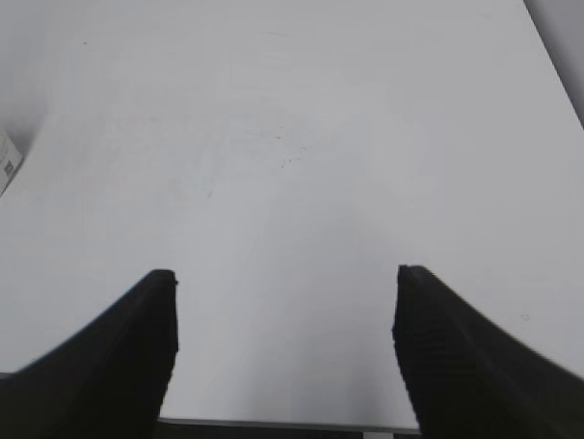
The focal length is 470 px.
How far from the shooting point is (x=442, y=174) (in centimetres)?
44.2

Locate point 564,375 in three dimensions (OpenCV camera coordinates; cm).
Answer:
(4.2, 2.4, 7.4)

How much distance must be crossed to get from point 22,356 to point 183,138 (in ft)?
0.765

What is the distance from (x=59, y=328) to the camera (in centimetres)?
35.1

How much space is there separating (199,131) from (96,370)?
418mm

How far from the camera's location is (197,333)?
0.351 meters

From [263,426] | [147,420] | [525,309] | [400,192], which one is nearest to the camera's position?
[147,420]

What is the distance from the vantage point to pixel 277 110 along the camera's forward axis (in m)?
0.490

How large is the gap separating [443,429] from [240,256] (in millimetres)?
304

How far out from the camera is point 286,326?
0.355 m

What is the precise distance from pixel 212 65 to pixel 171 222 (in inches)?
8.28

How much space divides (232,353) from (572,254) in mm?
287

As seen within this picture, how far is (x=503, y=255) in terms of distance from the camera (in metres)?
0.393

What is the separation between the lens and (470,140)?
1.532ft

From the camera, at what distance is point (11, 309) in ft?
1.179

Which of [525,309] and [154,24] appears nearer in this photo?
[525,309]

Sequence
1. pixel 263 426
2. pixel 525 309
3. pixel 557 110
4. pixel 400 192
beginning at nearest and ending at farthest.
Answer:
pixel 263 426 → pixel 525 309 → pixel 400 192 → pixel 557 110

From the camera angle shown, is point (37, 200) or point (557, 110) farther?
point (557, 110)

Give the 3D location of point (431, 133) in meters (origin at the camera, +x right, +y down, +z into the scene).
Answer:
(0.139, -0.086, 0.471)

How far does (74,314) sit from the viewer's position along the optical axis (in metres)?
0.358

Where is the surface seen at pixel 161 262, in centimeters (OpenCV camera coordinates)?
(-10.5, 3.5, 38.4)

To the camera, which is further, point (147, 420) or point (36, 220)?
point (36, 220)

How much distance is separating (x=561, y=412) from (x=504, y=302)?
0.333m
